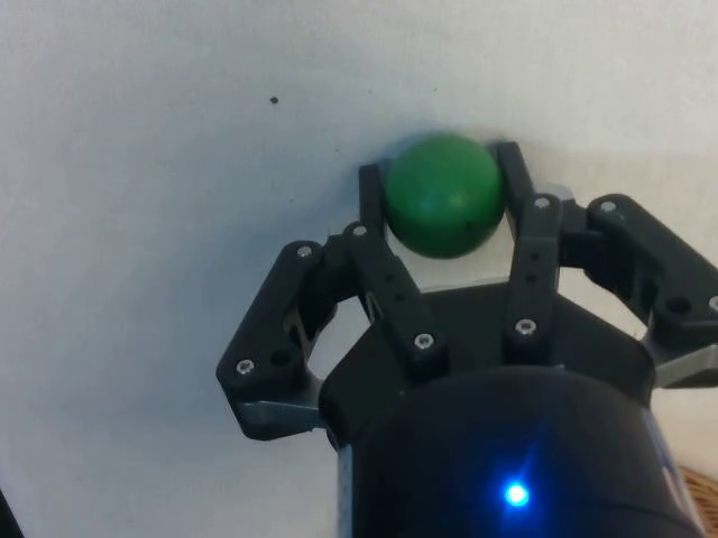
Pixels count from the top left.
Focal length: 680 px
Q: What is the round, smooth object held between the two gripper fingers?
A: A ball
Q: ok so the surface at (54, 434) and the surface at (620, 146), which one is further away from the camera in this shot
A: The surface at (54, 434)
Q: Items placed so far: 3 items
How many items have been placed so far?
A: 3 items
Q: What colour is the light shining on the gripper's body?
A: The light is blue.
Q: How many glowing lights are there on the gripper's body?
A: There is one glowing light.
